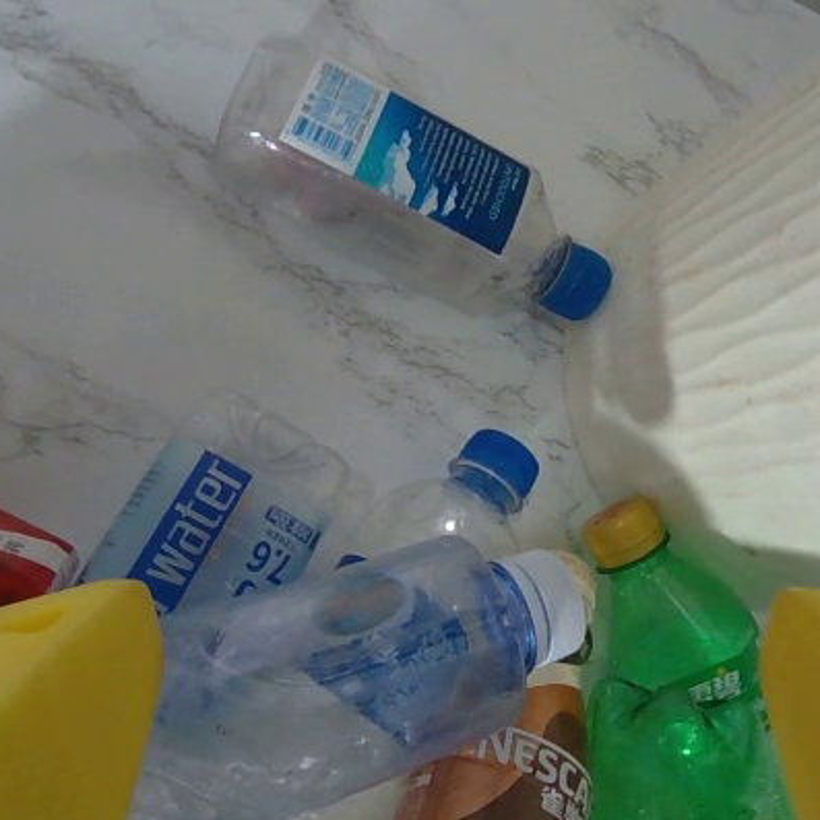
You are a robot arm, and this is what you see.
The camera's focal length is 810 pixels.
Question: Which side, right or left, should the arm veer to avoid clipping the white cap near (550, 591)?
Answer: left

Question: If you spun the picture half a turn, which of the green bottle near (684, 763) or the small bottle near (325, 151) would sit lower in the frame?
Answer: the small bottle

Question: If the arm must stay on the far side of the white cap near (550, 591) from the green bottle near (684, 763), which side of the white cap near (550, 591) should it be on, right or left?
Answer: left

